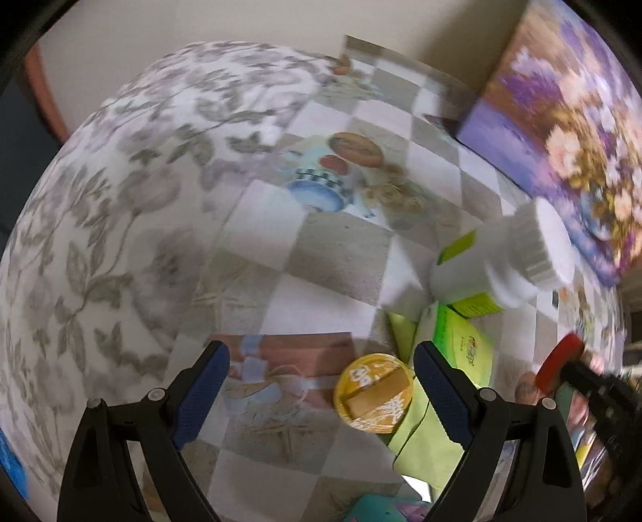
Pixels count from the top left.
(1) Let me know the depth of pixel <450, 396>. Give it in meters.
Solution: Around 0.073 metres.
(2) Estimate the distance from the camera to the green cloth at <425, 434>. Give it in meters.
Solution: About 0.136 metres from the camera.
(3) How far away from the viewer does the yellow tub at <375, 398> sit, in meters?
Solution: The depth is 0.127 metres.
(4) How big is the depth gap between pixel <482, 164> and pixel <291, 225>, in meters?
Solution: Roughly 0.073 metres.
(5) How far off is the green cloth at <425, 434> from the yellow tub at <375, 398>, in meters?
Solution: Roughly 0.060 metres.
